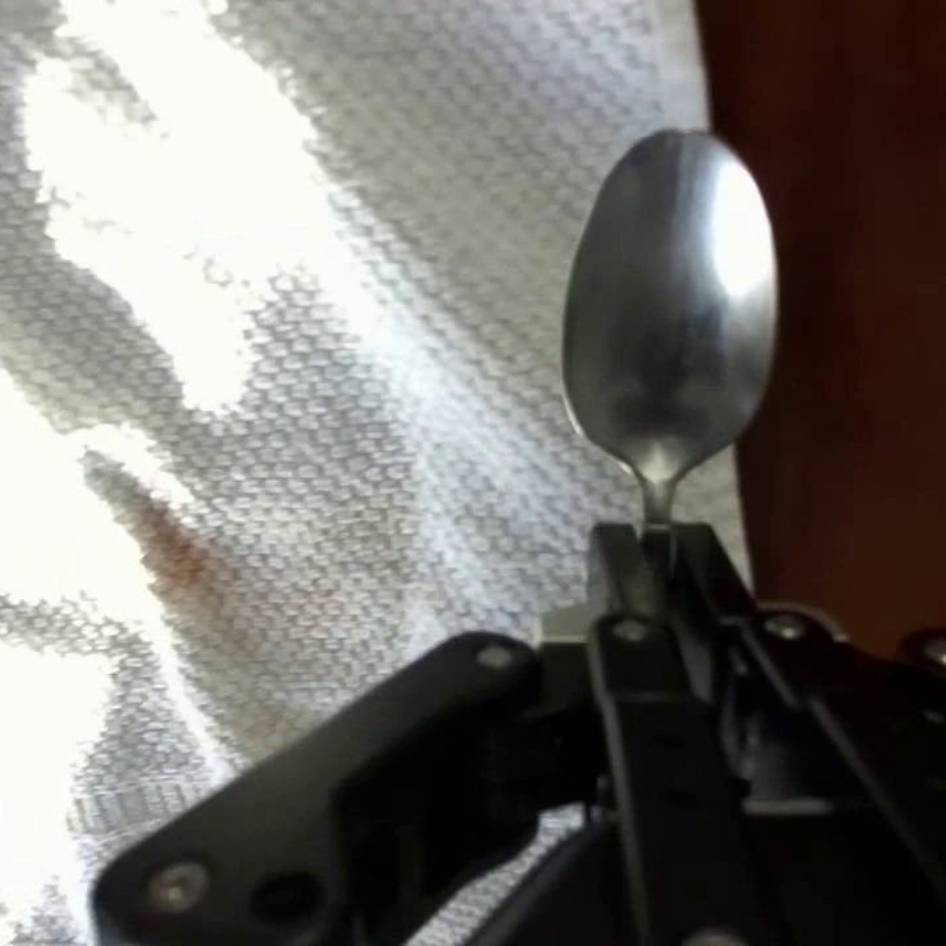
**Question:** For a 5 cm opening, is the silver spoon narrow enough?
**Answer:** Yes

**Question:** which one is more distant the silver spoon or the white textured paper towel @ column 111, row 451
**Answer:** white textured paper towel

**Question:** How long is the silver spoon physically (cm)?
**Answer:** 6.3

